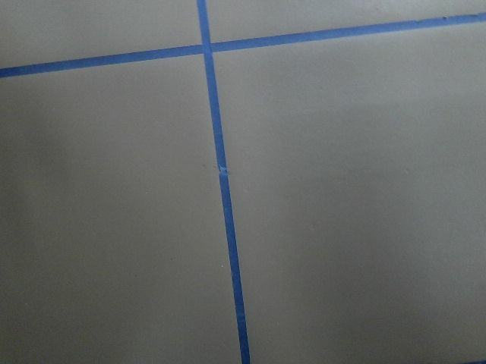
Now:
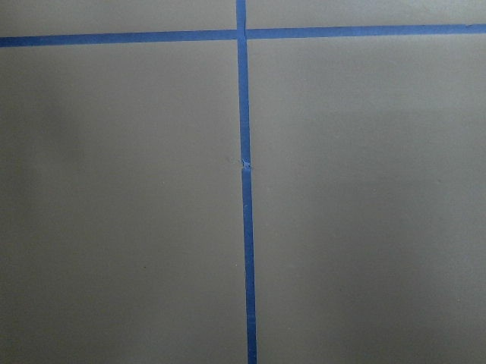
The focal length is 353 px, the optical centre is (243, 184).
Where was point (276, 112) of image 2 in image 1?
[246, 118]
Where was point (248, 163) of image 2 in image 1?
[225, 168]
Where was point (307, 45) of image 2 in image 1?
[269, 53]
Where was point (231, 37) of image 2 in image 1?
[197, 52]
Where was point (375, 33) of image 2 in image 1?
[332, 36]
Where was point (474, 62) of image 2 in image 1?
[428, 54]
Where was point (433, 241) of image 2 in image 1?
[407, 227]
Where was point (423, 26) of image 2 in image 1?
[376, 25]
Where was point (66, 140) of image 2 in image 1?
[51, 161]
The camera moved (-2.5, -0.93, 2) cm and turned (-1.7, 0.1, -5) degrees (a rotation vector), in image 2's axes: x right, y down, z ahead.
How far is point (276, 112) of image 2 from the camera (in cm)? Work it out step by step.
In image 1: (246, 118)
Lens distortion: small
Without the rotation = (246, 118) rotated by (1.7, -0.1, 5) degrees = (252, 108)
Parallax in x = 252 - 276 = -24 px
Pixels from centre = 252 - 243 = 9 px
Depth = (focal length * move right - pixels from centre * move ahead) / parallax = (353 * (-2.5) - 9 * 2) / (-24) = (-882.5 - 18) / (-24) = -900.5 / (-24) = 37.5 cm
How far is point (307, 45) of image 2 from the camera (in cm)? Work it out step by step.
In image 1: (269, 53)
Lens distortion: small
Without the rotation = (269, 53) rotated by (1.7, -0.1, 5) degrees = (281, 44)
Parallax in x = 281 - 307 = -26 px
Pixels from centre = 281 - 243 = 38 px
Depth = (focal length * move right - pixels from centre * move ahead) / parallax = (353 * (-2.5) - 38 * 2) / (-26) = (-882.5 - 76) / (-26) = -958.5 / (-26) = 36.9 cm
